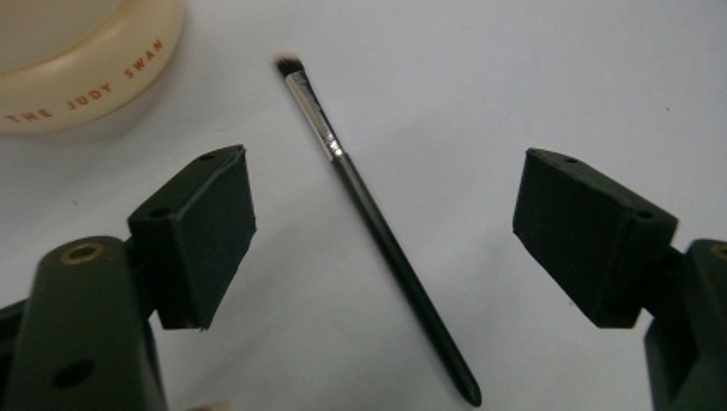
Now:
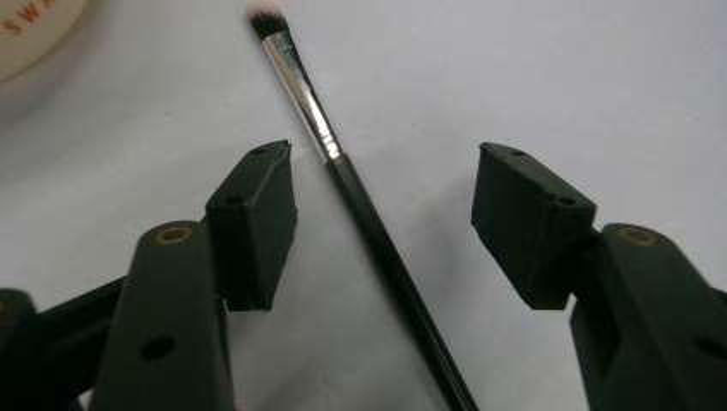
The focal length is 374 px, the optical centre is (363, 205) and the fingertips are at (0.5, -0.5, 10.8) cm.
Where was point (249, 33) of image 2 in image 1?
[276, 73]
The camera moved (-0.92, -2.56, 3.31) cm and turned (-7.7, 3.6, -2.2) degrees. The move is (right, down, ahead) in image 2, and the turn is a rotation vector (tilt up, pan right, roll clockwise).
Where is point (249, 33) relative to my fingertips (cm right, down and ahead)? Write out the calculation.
Same point in image 1: (276, 73)
Lens distortion: small
Corrected for the turn = (276, 73) rotated by (7.7, -3.6, 2.2) degrees = (251, 6)
Disparity in y = 6 - 33 = -27 px
Pixels from centre = 6 - 205 = -199 px
Depth = (focal length * move down - pixels from centre * move ahead) / disparity = (374 * (-2.56) - (-199) * 3.31) / (-27) = (-957.44 - (-658.69)) / (-27) = -298.75 / (-27) = 11.1 cm
Right of the camera = (x - centre x) * depth / focal length = (249 - 363) * 11.1 / 374 = -3.4 cm
Down from the camera = (y - centre y) * depth / focal length = (33 - 205) * 11.1 / 374 = -5.1 cm
Offset = (right, down, depth) - fingertips = (-3.4, -5.1, 11.1) - (0.5, -0.5, 10.8) = (-3.9, -4.6, 0.3) cm
Between the fingers? no
